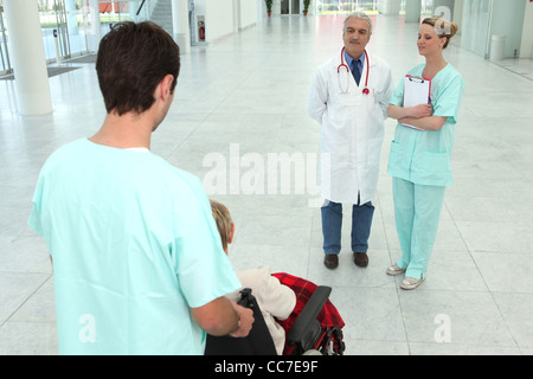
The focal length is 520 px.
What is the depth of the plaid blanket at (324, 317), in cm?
206.1
